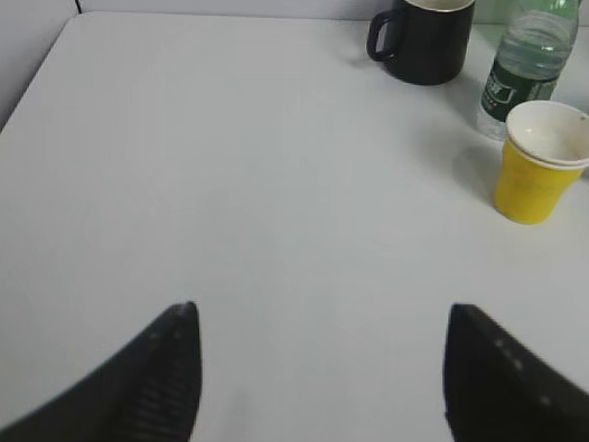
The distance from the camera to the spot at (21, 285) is 40.7 centimetres.
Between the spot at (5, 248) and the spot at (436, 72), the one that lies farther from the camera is the spot at (436, 72).
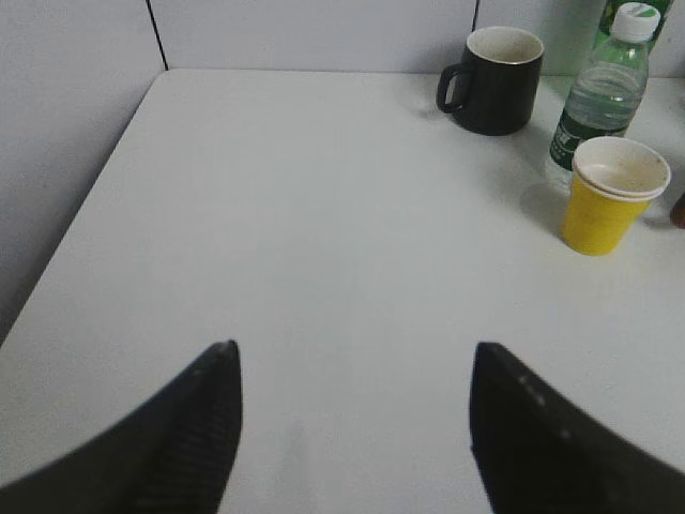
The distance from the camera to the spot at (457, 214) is 50.0 centimetres.
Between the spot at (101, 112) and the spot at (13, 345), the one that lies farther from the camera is the spot at (101, 112).
